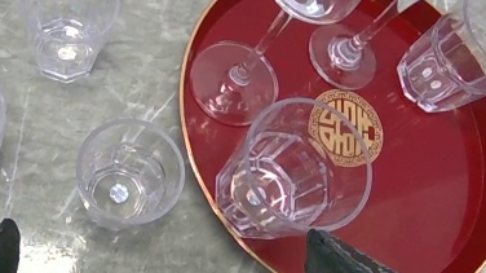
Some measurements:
Input: Counting everything to the gripper's left as seen by the camera, is the gold character-like emblem one of the things counted?
Output: No
Input: If the camera pans right, will the gold character-like emblem drift toward the middle of the frame?
Output: Yes
Input: If the two vertical halves of the frame changed places, would the part of the tray at <433, 219> be found to the right of the centre line?
Output: No
Input: If this picture were projected onto a screen, which side would the tray at <433, 219> be on for the audience in front: right or left?
Output: Right
